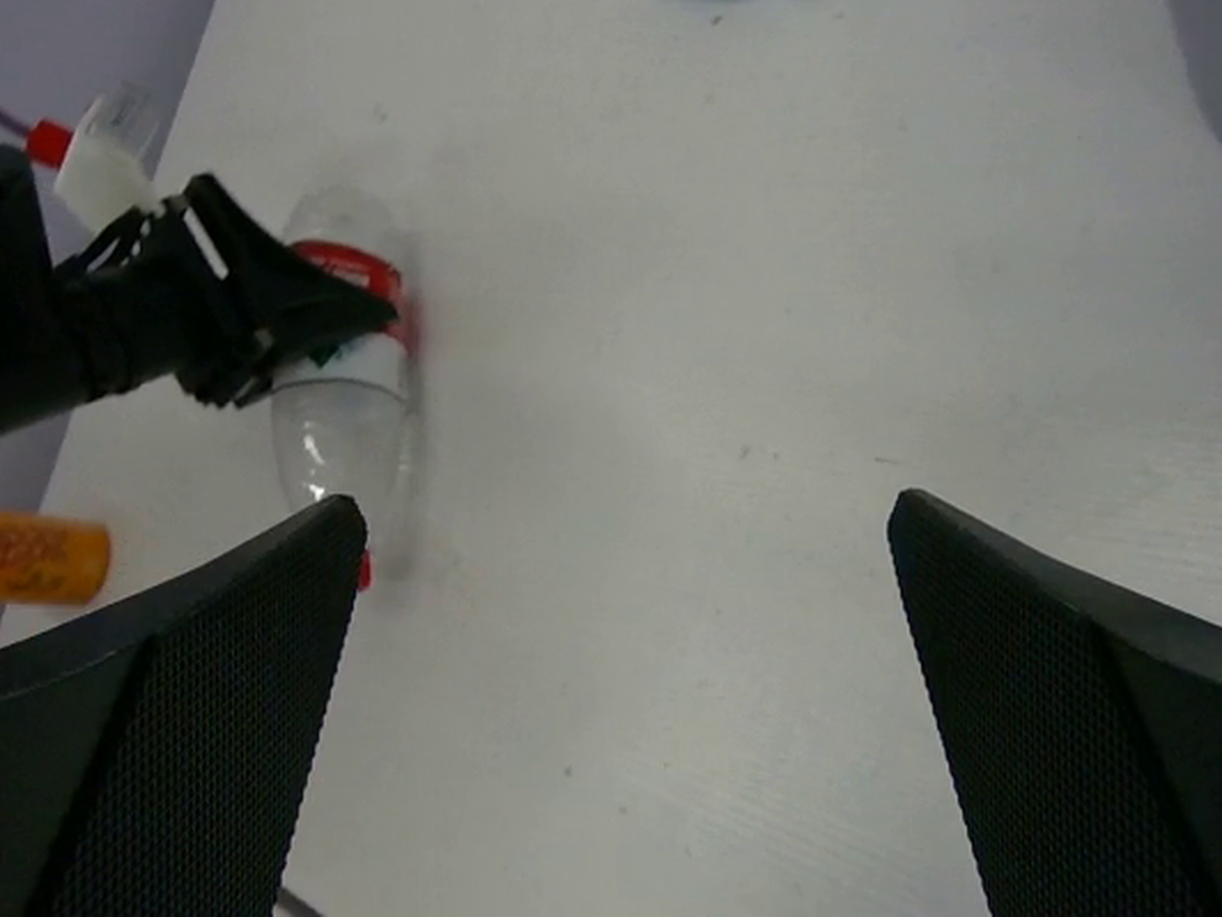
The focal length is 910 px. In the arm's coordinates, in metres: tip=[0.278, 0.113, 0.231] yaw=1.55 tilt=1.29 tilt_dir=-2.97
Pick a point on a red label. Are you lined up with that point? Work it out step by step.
Red label: pixel (366, 272)
Where the gripper would land if it went straight down: (984, 610)
Offset right in the picture ≈ -0.296 m
Offset up in the picture ≈ 0.197 m
Picture right, in the arm's axes = (cos(yaw), sin(yaw)) = (cos(1.55), sin(1.55)) = (0.021, 1.000)
Picture up, in the arm's axes = (-sin(yaw), cos(yaw)) = (-1.000, 0.021)
Move = offset right × picture right + offset up × picture up = -0.296 × (0.021, 1.000) + 0.197 × (-1.000, 0.021) = (-0.203, -0.292) m
Target = tip + move = (0.278, 0.113) + (-0.203, -0.292) = (0.075, -0.179) m
Length of the move = √((-0.203)² + (-0.292)²) = 0.356 m
Lined up (within 0.02 m)? 0.356 ≥ 0.02, so no
